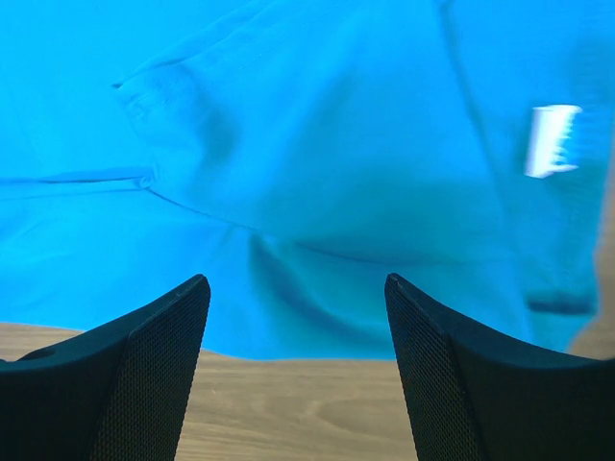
### Ranking the point at column 57, row 238 and the point at column 488, row 416 by distance from the camera, which comes out farther? Return JSON.
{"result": "point at column 57, row 238"}

### Relative to the camera, is the point at column 573, row 32 nearer than the point at column 34, row 341? Return JSON.
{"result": true}

### What depth would a depth sensor at the camera report for the point at column 376, row 172? I need it in cm. Return JSON.
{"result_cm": 17.0}

### Not the pixel distance, the real one: how far is the point at column 488, row 416 from the point at column 99, row 265? I need it in cm. Return JSON.
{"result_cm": 22.5}

### At what distance from the camera does the point at column 99, row 265 appear? I need it in cm. Return JSON.
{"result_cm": 22.5}

